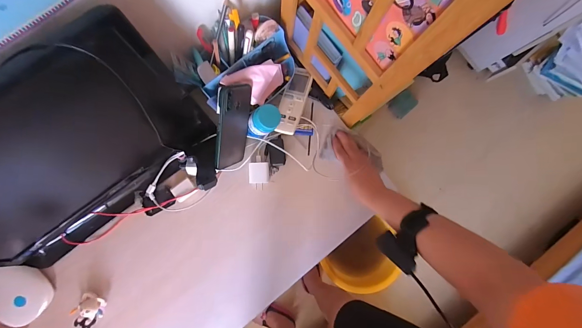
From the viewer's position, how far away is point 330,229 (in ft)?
1.990

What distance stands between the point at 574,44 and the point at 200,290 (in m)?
1.541

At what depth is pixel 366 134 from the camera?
1537 mm

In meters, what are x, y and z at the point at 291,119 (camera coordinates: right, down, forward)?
(0.001, -0.091, 0.592)

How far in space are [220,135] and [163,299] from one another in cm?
35.1

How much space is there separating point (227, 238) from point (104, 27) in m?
0.422

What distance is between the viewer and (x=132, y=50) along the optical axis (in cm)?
35.3

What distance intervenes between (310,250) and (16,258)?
531 mm

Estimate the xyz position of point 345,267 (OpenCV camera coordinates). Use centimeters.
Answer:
(22.6, 42.7, 118.9)

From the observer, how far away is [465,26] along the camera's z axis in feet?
0.815

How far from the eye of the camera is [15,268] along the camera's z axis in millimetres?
532

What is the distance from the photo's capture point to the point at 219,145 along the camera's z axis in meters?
0.532

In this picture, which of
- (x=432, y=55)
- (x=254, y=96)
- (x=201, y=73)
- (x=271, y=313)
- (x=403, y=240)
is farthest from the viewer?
(x=271, y=313)

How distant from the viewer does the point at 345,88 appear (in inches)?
20.97

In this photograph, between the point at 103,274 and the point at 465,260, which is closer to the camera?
the point at 465,260

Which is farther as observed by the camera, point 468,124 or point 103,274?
point 468,124

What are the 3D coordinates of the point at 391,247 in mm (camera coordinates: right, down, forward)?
(162, 135, 463)

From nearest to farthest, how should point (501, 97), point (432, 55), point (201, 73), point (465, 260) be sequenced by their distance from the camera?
point (432, 55) → point (465, 260) → point (201, 73) → point (501, 97)

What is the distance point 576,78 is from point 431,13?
1.437 meters

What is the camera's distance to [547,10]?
98.2cm

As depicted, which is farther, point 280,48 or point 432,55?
point 280,48

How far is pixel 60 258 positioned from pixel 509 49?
1.607 m

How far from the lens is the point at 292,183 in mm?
611
